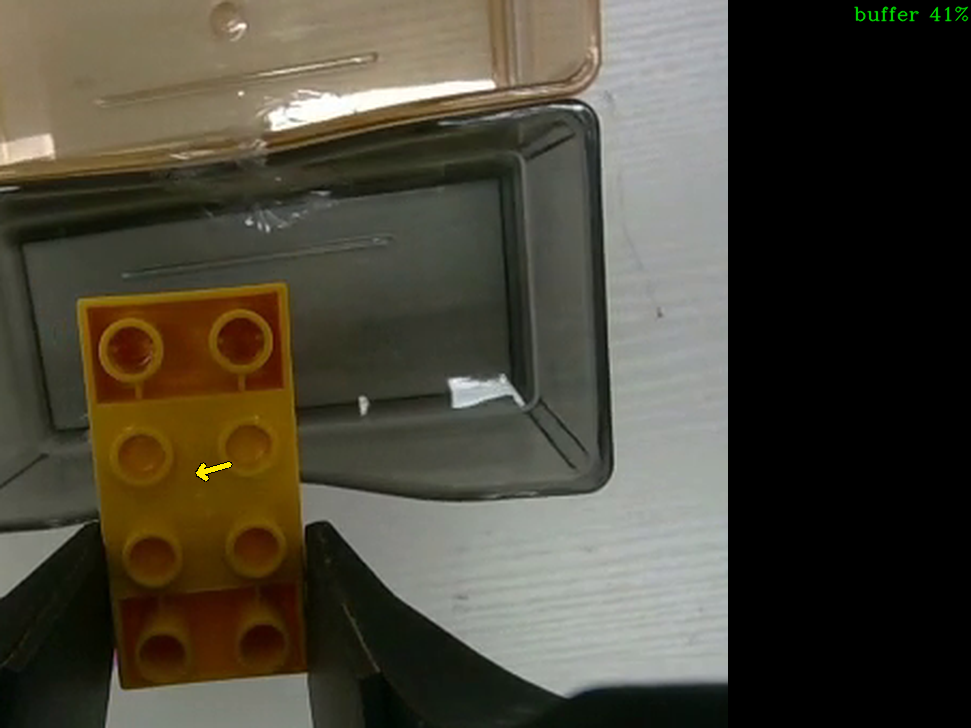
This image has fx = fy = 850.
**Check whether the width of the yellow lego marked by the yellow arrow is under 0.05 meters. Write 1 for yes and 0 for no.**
1

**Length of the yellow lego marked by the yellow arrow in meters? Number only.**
0.06

